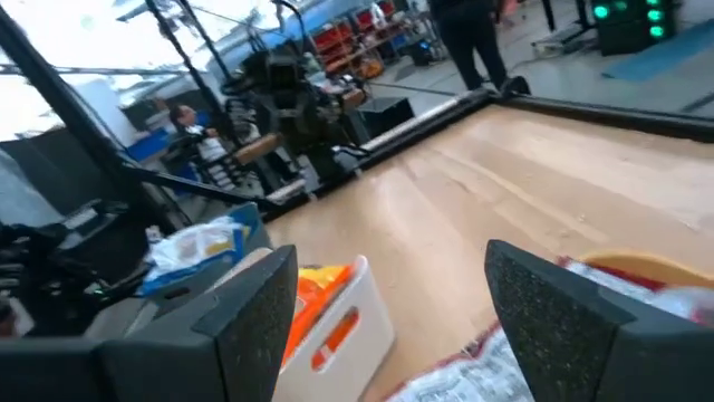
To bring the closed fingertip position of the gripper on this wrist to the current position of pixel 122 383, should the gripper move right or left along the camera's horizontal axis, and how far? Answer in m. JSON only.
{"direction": "left", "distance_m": 0.038}

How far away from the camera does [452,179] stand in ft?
1.767

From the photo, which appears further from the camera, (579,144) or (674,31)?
(674,31)

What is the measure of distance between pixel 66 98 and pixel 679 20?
378.8cm

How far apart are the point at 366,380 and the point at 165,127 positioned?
3.711 metres

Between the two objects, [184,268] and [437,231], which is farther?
[184,268]

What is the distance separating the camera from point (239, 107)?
21.78 inches

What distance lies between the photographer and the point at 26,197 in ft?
9.282

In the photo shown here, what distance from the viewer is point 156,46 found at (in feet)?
12.685

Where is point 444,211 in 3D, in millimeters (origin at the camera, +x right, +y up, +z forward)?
(115, -15, 469)

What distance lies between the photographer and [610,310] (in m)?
0.062

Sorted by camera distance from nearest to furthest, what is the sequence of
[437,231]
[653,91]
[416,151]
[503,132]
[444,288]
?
[444,288]
[437,231]
[503,132]
[416,151]
[653,91]

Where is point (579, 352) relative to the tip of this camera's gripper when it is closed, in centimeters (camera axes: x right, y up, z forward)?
(3.0, -0.9, -4.4)

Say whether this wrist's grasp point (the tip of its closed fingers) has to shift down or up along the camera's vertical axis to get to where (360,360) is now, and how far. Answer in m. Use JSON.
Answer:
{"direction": "down", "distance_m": 0.108}

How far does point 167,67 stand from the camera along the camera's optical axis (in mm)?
3936

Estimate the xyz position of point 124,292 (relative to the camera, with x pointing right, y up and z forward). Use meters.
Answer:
(-0.513, -0.205, 0.802)

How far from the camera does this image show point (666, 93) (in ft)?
7.063

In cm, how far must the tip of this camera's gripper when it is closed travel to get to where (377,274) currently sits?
31.7

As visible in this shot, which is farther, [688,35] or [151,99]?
[151,99]

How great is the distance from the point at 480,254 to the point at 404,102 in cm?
244.1

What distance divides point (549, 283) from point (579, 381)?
0.059 feet

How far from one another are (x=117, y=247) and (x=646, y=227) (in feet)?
3.704

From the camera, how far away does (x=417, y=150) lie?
721 millimetres

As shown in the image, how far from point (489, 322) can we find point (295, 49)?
510 mm

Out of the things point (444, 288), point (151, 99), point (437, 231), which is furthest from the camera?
point (151, 99)

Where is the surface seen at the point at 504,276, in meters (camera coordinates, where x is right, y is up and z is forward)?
(0.038, -0.019, 0.092)

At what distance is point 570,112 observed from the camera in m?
0.529
